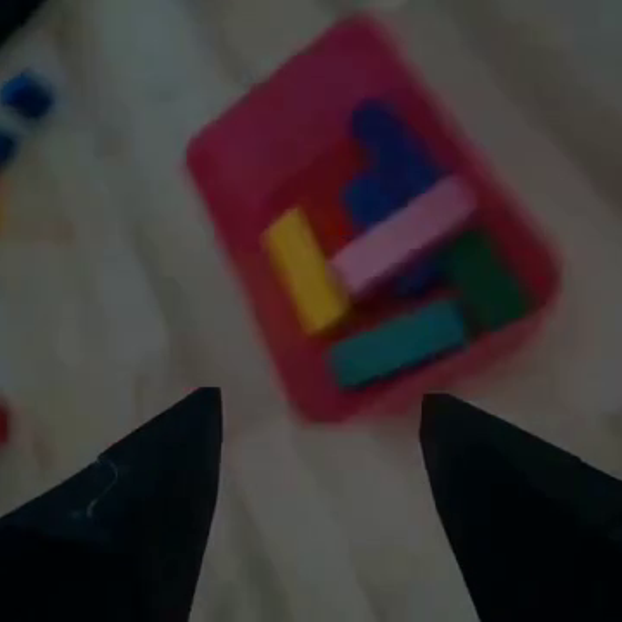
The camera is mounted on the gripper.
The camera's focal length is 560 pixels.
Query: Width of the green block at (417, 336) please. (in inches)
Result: about 1 in
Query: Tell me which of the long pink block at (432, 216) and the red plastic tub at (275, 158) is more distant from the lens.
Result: the red plastic tub
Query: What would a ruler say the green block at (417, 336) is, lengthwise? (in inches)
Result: about 3 in
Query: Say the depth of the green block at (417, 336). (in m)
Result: about 0.28 m
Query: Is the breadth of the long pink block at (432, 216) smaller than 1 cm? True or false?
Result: false
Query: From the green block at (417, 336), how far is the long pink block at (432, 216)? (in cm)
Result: about 6 cm
